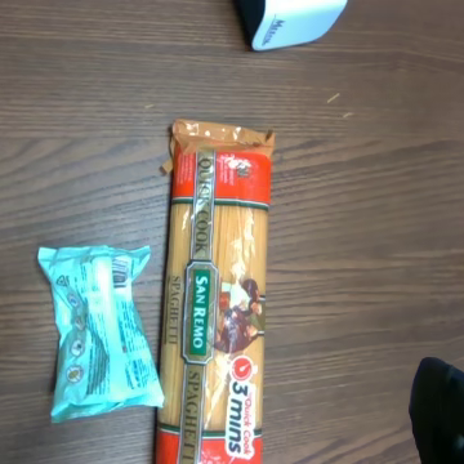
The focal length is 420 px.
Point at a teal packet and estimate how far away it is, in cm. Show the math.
Position in the image: (98, 331)
Edges: (93, 246), (107, 412)
Apparent span = √((107 − 93)² + (412 − 246)²) = 167 px
True span ≈ 12.4 cm
Distance from the camera = focal length × true span / apparent span = 420 × 12.4 / 167 = 31.2 cm
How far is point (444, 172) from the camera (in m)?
0.452
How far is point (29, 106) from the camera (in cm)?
34.8
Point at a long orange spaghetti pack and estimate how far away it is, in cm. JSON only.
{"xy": [214, 297], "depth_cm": 33.1}
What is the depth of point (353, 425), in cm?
38.5
